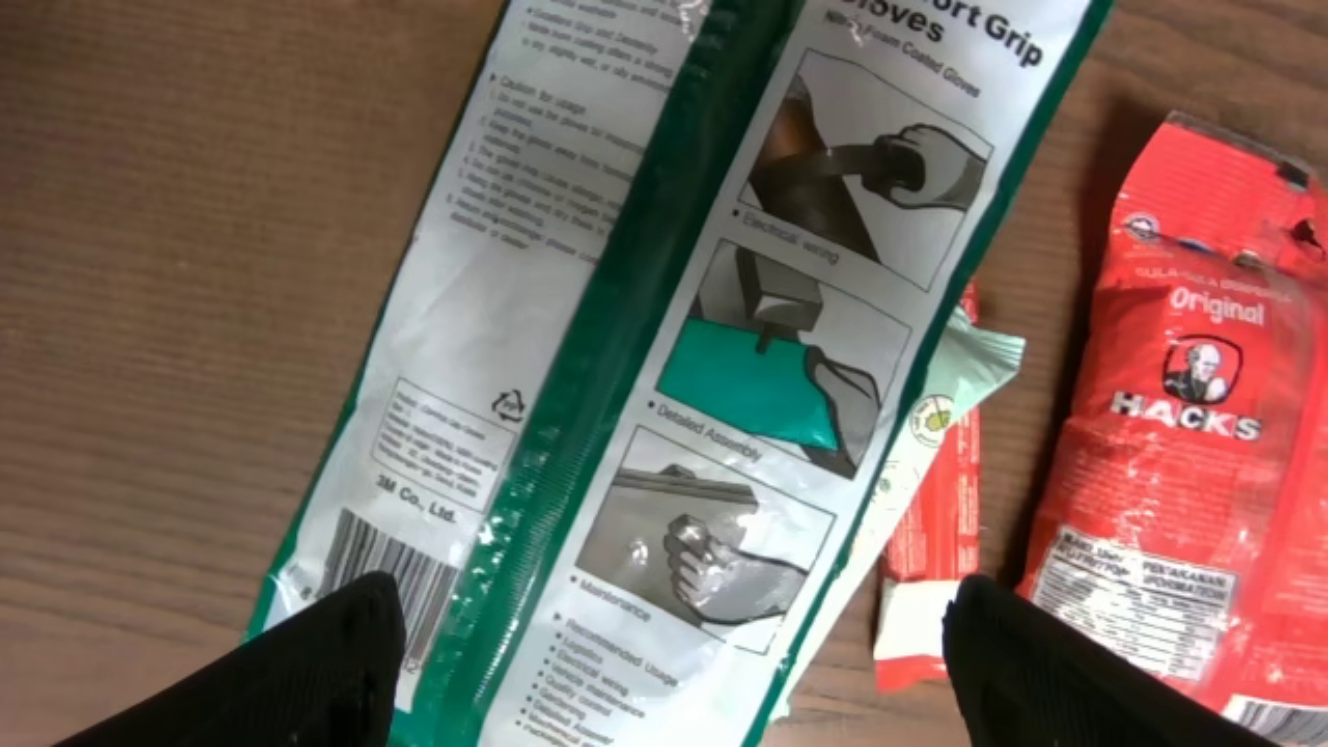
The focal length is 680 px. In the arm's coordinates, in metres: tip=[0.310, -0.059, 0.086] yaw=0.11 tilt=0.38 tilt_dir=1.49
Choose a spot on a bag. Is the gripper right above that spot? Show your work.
Bag: pixel (606, 519)
Going straight down, the gripper lands at: (645, 502)
Offset right in the image ~ -0.009 m
Offset up in the image ~ -0.005 m
Image right, in the arm's axes = (cos(yaw), sin(yaw)) = (cos(0.11), sin(0.11)) = (0.994, 0.110)
Image up, in the arm's axes = (-sin(yaw), cos(yaw)) = (-0.110, 0.994)
Move = offset right * image right + offset up * image up = -0.009 * (0.994, 0.110) + (-0.005) * (-0.110, 0.994) = (-0.008, -0.006) m
Goal = tip + move = (0.310, -0.059) + (-0.008, -0.006) = (0.302, -0.065) m
Length of the move = sqrt((-0.008)**2 + (-0.006)**2) = 0.010 m
Lined up (within 0.02 m)? 0.010 < 0.02, so yes
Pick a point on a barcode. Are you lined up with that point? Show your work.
Barcode: pixel (366, 550)
Going straight down, the gripper lands at: (645, 502)
Offset right in the image ~ -0.068 m
Offset up in the image ~ -0.017 m
Image right, in the arm's axes = (cos(yaw), sin(yaw)) = (cos(0.11), sin(0.11)) = (0.994, 0.110)
Image up, in the arm's axes = (-sin(yaw), cos(yaw)) = (-0.110, 0.994)
Move = offset right * image right + offset up * image up = -0.068 * (0.994, 0.110) + (-0.017) * (-0.110, 0.994) = (-0.066, -0.024) m
Goal = tip + move = (0.310, -0.059) + (-0.066, -0.024) = (0.244, -0.083) m
Length of the move = sqrt((-0.066)**2 + (-0.024)**2) = 0.070 m
Lined up (within 0.02 m)? 0.070 >= 0.02, so no
